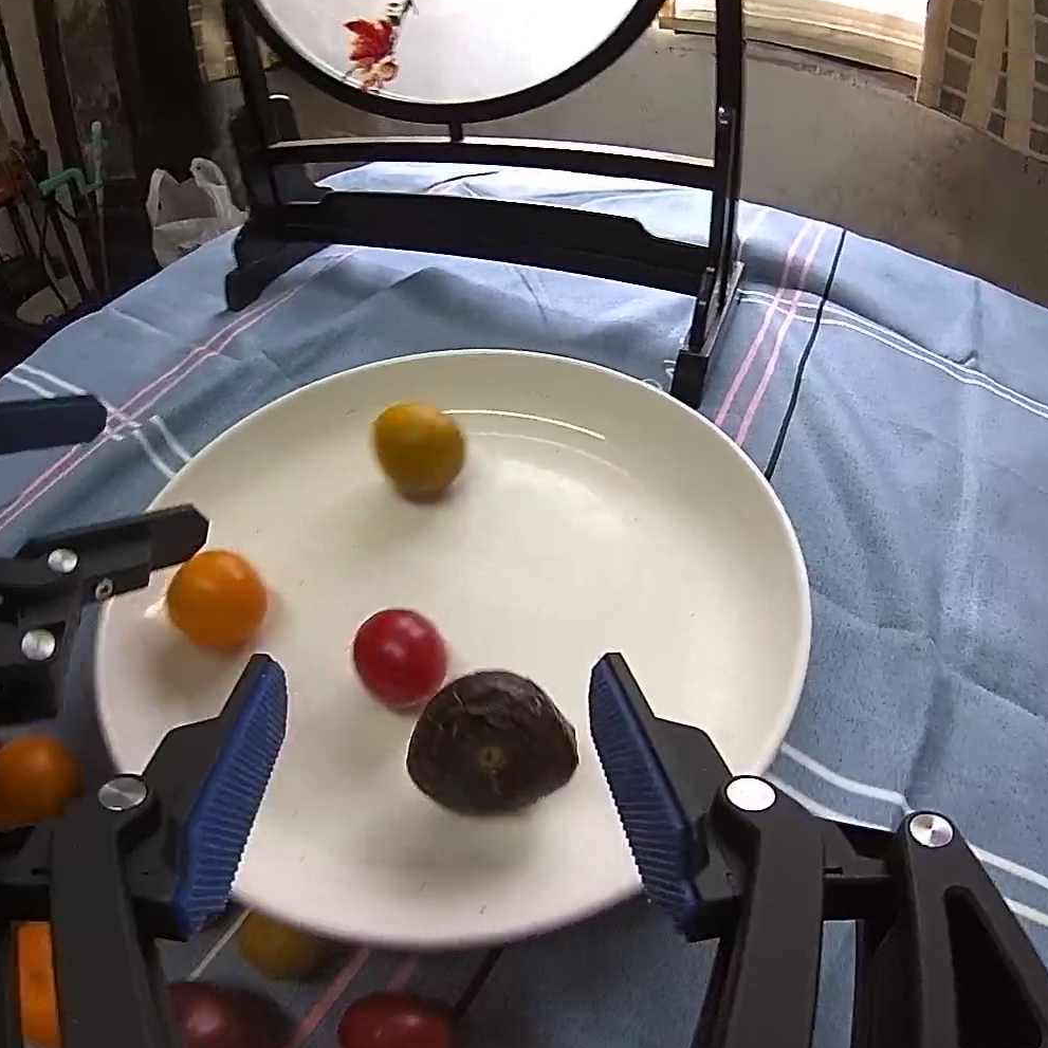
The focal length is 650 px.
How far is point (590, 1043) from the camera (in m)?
0.128
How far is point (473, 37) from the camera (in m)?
0.311
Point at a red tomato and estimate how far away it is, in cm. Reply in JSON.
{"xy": [400, 658], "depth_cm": 19.7}
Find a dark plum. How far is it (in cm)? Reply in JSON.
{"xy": [222, 1042], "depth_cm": 11.6}
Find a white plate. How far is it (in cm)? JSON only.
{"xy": [701, 524], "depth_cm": 24.0}
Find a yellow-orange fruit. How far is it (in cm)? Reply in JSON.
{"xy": [418, 452], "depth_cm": 26.6}
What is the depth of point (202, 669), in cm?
22.8
